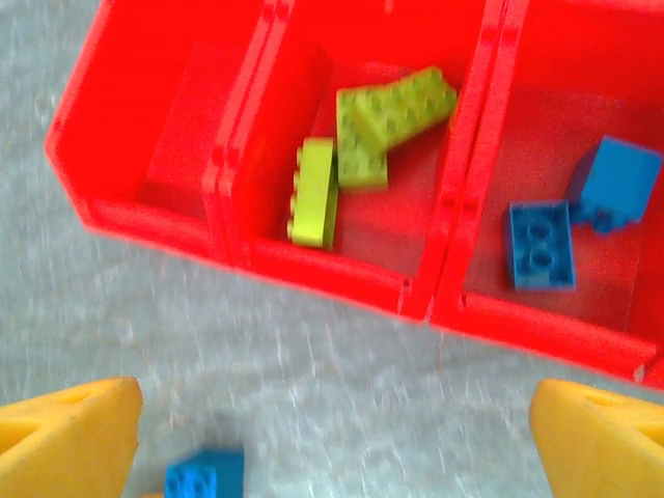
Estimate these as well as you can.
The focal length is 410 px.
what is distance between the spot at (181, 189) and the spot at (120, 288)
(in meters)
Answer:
0.09 meters
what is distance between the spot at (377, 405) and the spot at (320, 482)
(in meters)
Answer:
0.06 meters
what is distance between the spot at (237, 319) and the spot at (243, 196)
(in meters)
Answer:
0.10 meters
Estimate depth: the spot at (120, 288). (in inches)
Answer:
12 inches
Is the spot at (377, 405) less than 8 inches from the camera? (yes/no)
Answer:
No
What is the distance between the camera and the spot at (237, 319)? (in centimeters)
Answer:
28 centimeters
